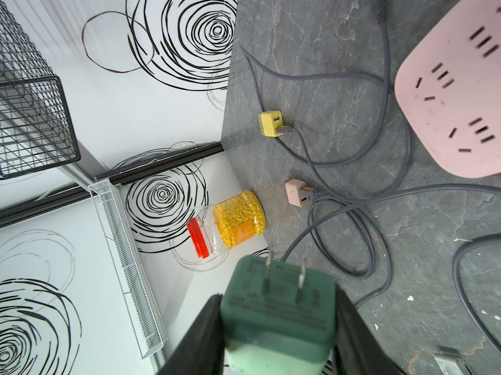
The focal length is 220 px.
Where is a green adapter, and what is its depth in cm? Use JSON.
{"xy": [277, 307], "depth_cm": 7.9}
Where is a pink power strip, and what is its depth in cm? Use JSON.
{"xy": [497, 82], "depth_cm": 12.9}
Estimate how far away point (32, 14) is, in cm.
32.4
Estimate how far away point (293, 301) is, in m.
0.081
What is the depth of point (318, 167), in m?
0.354
